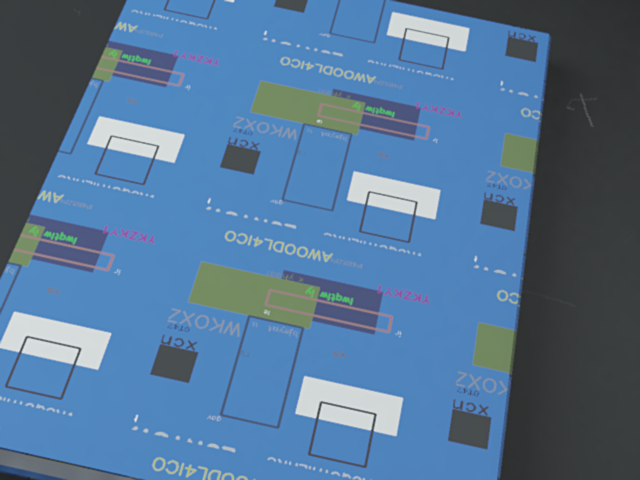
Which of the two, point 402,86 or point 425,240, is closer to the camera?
point 425,240

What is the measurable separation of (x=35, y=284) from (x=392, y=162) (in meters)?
0.135

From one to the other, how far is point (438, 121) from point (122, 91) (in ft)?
0.380

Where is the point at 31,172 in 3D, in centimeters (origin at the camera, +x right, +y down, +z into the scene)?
(-10.2, -2.4, 50.0)

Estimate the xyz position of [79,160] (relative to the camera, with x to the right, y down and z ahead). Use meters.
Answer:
(-0.083, -0.027, 0.488)

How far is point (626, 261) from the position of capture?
19.90 inches

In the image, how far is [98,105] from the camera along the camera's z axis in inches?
19.97

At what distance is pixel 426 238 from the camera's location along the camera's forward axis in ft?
1.584

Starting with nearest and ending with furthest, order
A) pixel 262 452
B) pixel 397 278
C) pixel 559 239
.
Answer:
pixel 262 452
pixel 397 278
pixel 559 239

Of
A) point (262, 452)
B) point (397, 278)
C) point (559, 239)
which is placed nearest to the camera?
point (262, 452)

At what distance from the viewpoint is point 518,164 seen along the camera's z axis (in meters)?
0.512

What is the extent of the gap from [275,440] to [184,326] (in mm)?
50

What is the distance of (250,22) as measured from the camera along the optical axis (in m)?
0.548

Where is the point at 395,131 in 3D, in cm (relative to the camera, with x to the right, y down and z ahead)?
(2.7, -3.9, 51.6)

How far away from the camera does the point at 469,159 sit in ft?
1.677

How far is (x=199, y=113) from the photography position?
511 millimetres

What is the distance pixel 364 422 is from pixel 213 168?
11.4 cm

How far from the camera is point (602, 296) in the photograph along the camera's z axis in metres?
0.493

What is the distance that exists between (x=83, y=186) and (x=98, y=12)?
0.360 ft

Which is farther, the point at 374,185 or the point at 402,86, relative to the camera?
the point at 402,86

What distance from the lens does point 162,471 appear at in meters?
0.409
